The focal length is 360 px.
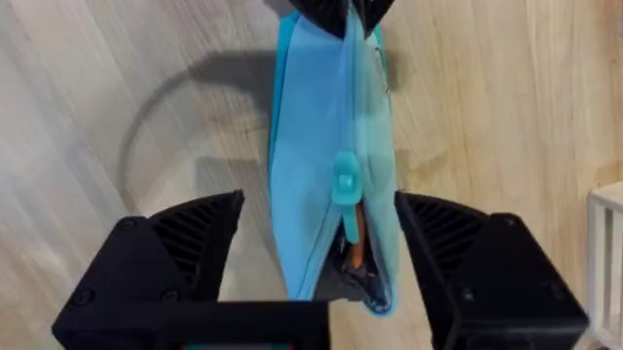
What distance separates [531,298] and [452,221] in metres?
0.049

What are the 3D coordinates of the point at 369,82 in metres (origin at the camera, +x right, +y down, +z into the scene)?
(0.030, -0.049, 0.200)

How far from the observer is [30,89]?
10.03 inches

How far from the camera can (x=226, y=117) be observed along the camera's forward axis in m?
0.281

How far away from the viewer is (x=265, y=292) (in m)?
0.334

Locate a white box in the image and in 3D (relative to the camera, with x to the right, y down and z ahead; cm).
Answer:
[603, 254], at (29.7, 8.8, 36.8)

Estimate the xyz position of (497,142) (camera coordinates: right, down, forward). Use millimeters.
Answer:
(167, -25, 327)

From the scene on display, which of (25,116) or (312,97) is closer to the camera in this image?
(312,97)

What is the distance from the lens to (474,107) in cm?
31.3

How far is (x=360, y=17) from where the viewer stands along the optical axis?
0.190 meters

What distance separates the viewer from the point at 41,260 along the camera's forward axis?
29.2 centimetres

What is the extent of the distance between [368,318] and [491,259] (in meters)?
0.268

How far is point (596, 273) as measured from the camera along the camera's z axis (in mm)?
380

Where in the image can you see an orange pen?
(357, 255)

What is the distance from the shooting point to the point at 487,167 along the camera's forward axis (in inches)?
13.11

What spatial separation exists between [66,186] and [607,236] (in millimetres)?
495

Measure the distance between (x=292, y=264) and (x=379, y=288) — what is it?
67mm

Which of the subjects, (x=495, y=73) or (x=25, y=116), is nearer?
(x=25, y=116)

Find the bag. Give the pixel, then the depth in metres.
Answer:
[311, 146], 0.233 metres

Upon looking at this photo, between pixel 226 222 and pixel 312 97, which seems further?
pixel 312 97
